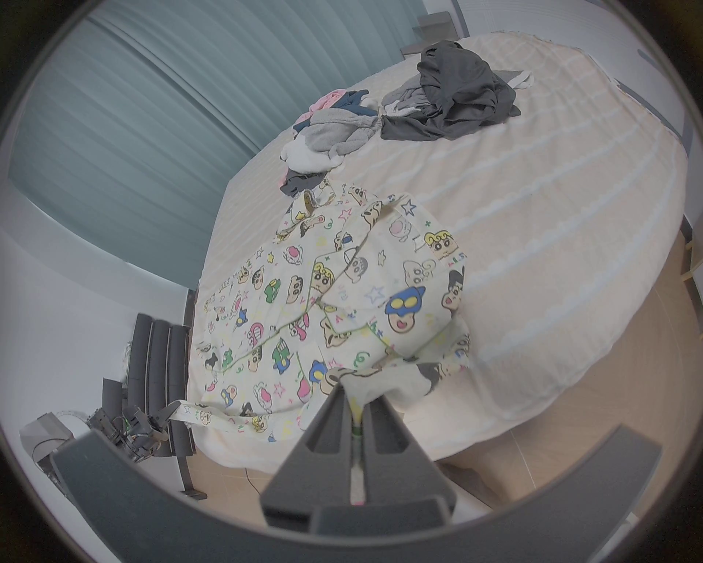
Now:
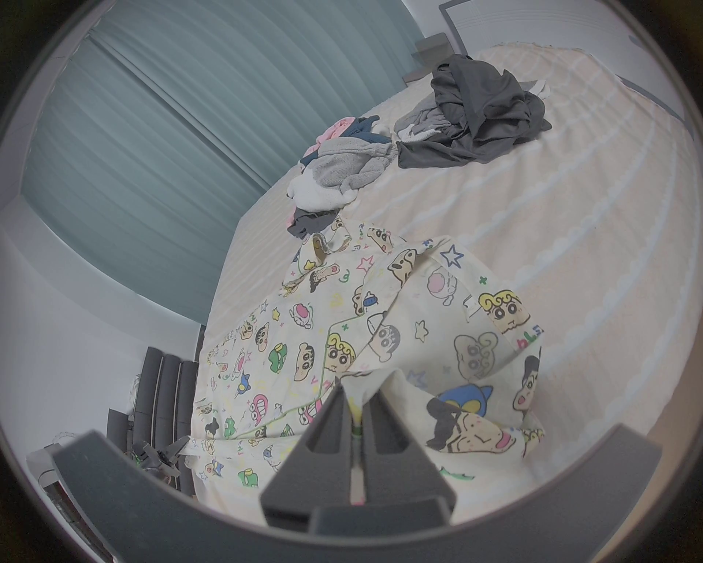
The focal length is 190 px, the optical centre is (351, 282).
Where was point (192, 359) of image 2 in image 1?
[181, 323]
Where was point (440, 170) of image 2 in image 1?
[414, 143]
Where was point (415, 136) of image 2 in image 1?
[398, 112]
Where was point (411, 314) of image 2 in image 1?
[376, 247]
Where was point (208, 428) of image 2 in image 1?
[207, 362]
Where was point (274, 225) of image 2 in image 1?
[266, 185]
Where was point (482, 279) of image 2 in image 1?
[427, 223]
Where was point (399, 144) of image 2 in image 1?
[383, 118]
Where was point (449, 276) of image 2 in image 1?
[406, 223]
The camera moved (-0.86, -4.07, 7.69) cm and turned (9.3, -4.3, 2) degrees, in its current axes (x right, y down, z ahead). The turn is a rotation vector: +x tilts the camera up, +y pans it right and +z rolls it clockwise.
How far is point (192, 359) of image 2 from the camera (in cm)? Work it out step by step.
In image 1: (181, 323)
Lens distortion: too large to triangulate
Depth ≈ 151.5 cm
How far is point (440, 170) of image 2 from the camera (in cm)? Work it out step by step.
In image 1: (414, 143)
Lens distortion: too large to triangulate
Depth ≈ 28.9 cm
